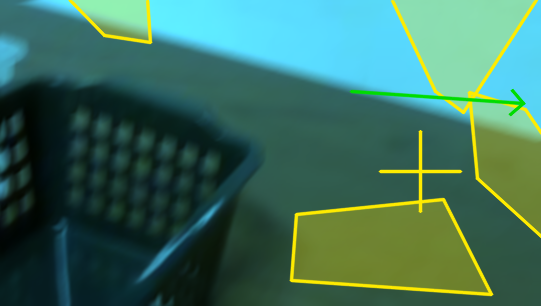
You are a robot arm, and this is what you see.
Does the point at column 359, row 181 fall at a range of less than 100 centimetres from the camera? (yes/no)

Yes

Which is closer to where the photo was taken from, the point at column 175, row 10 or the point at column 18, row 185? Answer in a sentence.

The point at column 175, row 10 and the point at column 18, row 185 differ in depth, and the closer of them is the point at column 18, row 185.

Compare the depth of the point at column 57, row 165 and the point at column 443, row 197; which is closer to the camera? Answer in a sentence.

Looking at the point at column 57, row 165 and the point at column 443, row 197, the camera sits closer to the point at column 57, row 165.

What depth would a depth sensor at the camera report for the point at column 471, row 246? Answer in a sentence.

The depth of the point at column 471, row 246 is 42.1 centimetres.

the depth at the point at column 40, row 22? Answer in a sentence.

From the viewpoint of this photo, the point at column 40, row 22 is 62.4 centimetres away.

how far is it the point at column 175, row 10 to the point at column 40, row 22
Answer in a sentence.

A string stretched from the point at column 175, row 10 to the point at column 40, row 22 would measure 11.8 centimetres.

